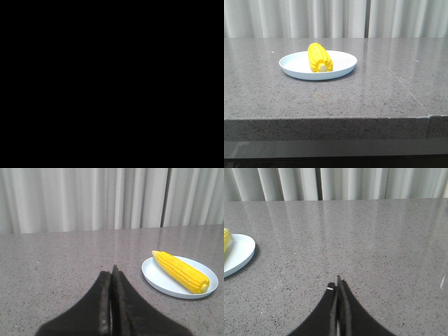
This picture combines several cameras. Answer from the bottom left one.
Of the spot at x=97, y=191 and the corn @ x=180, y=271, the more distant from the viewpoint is the spot at x=97, y=191.
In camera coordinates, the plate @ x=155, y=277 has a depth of 45.0 centimeters.
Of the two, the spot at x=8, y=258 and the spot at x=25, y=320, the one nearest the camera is the spot at x=25, y=320.
